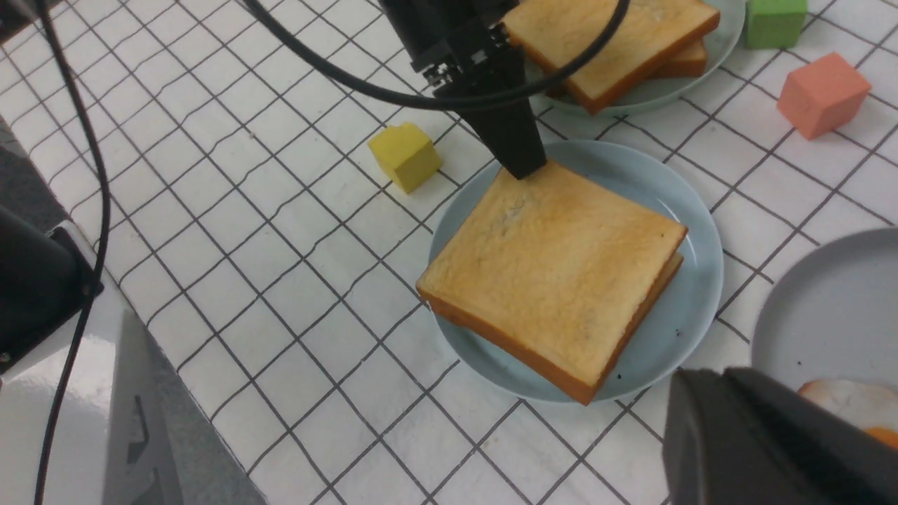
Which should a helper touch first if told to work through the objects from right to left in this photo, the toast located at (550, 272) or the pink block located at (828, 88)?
the pink block
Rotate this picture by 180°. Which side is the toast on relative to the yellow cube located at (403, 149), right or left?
left
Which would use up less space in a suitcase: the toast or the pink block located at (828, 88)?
the pink block
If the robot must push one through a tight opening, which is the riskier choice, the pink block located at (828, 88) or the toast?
the toast
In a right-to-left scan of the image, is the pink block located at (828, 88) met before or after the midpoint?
before
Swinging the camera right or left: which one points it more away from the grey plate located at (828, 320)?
left
